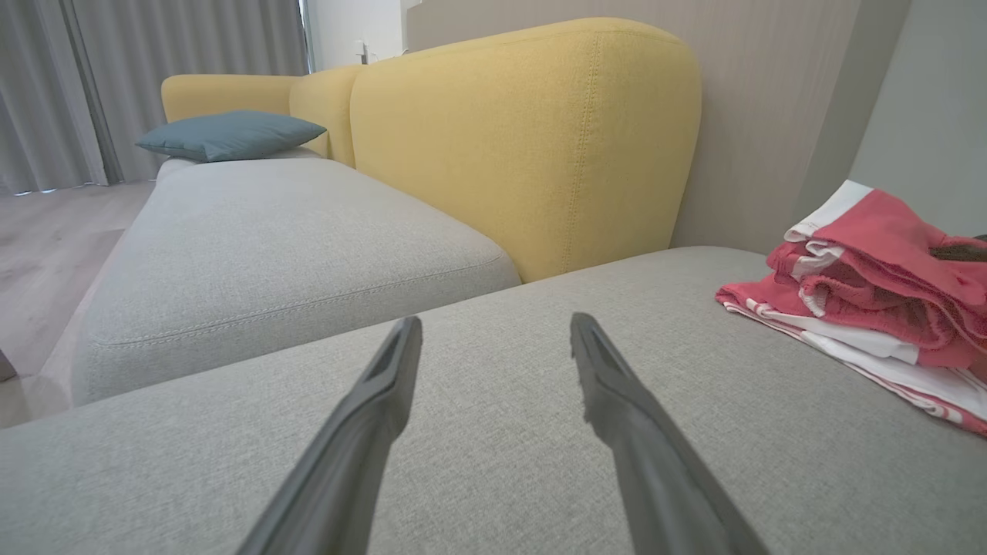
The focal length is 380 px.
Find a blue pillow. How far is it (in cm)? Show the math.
Pixel: (244, 133)
Endpoints: (136, 142), (325, 128)
Size in pixels = sqrt((325 - 136)^2 + (142 - 128)^2) = 190 px
Physical size ≈ 66.3 cm
Depth = focal length * physical size / size in pixels = 380 * 66.3 / 190 = 132.6 cm
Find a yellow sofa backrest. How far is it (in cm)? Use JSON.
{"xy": [526, 126], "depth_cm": 58.5}
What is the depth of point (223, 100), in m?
2.100
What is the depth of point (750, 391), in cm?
24.2
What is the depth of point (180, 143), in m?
1.223
